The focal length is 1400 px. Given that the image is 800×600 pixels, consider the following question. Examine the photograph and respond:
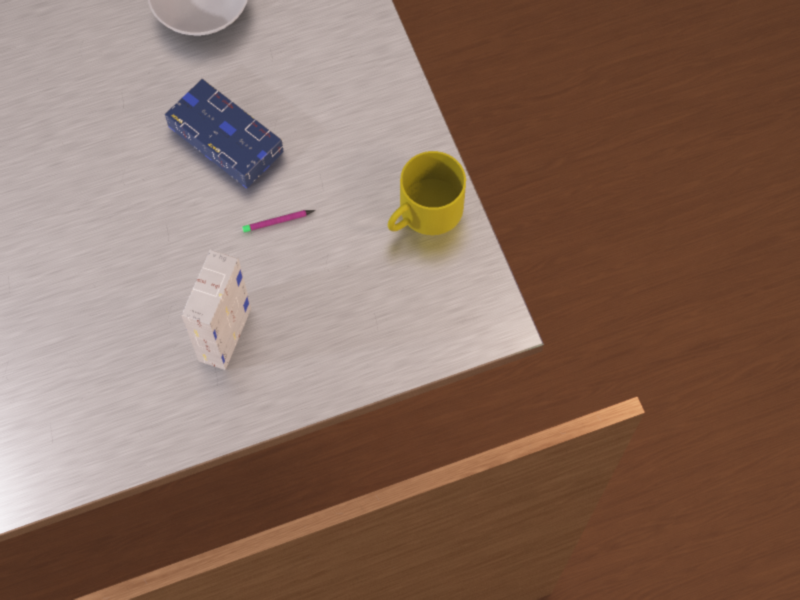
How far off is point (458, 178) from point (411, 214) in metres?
0.086

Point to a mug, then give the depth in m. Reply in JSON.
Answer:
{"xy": [430, 194], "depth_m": 1.990}

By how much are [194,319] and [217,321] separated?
0.121 feet

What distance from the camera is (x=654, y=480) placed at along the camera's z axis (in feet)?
8.652

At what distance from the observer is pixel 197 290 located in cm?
175.7

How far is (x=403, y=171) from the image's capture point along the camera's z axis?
191.8 cm

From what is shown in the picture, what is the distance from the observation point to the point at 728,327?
2757mm

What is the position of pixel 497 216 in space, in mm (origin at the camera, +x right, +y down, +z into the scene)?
(199, -170, 2851)

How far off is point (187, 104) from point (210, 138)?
66 mm

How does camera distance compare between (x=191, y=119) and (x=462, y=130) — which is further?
(x=462, y=130)

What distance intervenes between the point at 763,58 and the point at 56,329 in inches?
68.64

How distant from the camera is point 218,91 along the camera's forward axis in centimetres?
201.7

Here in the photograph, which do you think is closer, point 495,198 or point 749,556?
point 749,556

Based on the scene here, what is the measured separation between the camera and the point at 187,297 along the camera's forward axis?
1.933 meters

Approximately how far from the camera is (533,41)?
3014mm

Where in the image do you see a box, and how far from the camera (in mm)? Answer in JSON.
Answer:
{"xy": [217, 309], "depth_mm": 1750}

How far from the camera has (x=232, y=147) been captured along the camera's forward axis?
1.982 meters

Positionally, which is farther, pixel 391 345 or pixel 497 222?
pixel 497 222

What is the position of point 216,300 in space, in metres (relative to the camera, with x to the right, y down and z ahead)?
(-0.229, 0.001, 1.751)
